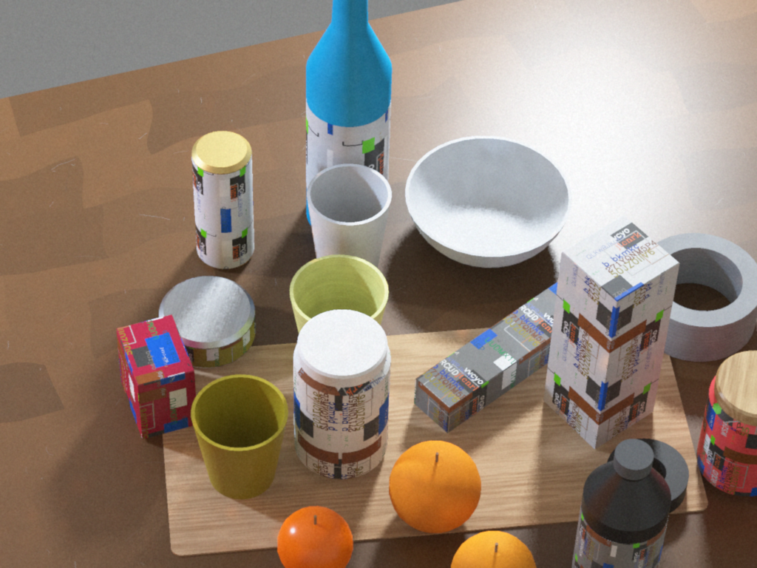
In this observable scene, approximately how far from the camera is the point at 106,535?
1.938 m

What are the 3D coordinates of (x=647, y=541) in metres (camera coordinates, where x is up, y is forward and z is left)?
(-0.201, 1.821, -0.211)

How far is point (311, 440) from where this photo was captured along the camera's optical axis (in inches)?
76.61

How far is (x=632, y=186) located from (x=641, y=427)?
29.3 cm

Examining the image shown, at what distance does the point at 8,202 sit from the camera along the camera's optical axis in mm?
2188

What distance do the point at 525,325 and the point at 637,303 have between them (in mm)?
186

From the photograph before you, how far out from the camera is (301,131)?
7.412 ft

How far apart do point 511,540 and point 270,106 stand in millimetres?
598

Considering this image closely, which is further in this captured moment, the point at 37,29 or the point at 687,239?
the point at 37,29

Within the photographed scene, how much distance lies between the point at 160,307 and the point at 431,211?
28.1 cm

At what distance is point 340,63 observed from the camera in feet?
6.601

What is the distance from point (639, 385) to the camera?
1.984 m

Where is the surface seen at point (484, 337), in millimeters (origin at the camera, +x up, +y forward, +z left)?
(-47, 2041, -93)

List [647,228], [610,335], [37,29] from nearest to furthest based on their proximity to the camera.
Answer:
[610,335]
[647,228]
[37,29]

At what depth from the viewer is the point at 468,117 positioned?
7.469 feet

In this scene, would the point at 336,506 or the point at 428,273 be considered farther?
the point at 428,273

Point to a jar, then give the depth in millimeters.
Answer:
(341, 394), 1888 millimeters

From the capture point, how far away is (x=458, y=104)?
2.289 m
